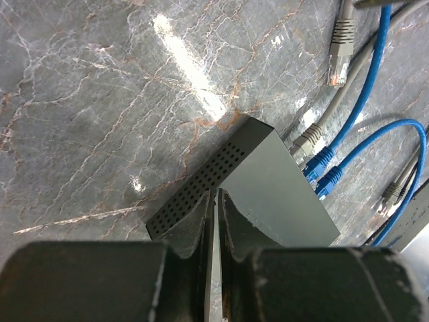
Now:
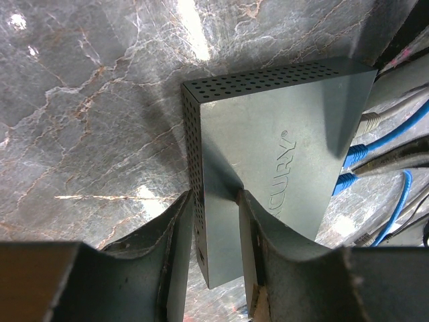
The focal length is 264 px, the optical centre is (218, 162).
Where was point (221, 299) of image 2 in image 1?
hidden
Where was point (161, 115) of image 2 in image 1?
[89, 126]
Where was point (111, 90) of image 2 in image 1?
[26, 115]
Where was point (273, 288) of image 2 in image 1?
on the gripper
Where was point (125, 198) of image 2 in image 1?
[89, 217]
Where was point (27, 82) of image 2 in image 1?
out of view
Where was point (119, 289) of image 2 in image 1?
on the gripper
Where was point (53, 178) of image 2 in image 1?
[4, 215]
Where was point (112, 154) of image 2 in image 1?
[55, 177]
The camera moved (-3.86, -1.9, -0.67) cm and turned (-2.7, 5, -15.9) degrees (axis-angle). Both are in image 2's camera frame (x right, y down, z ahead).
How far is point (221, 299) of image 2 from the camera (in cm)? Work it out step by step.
Match in image 1: hidden, so can't triangulate
Depth ≈ 28.7 cm
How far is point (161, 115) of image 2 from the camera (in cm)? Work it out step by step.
Match in image 1: (89, 126)
Lens distortion: small
Corrected for the turn = (89, 126) rotated by (2.7, -5, 15.9) degrees = (76, 72)
Parallax in x = 76 - 161 = -85 px
Pixels from centre = 76 - 218 = -142 px
Depth = (focal length · move right - pixels from centre · move ahead) / parallax = (264 · (-3.86) - (-142) · (-0.67)) / (-85) = (-1019.04 - 95.14) / (-85) = -1114.18 / (-85) = 13.1 cm
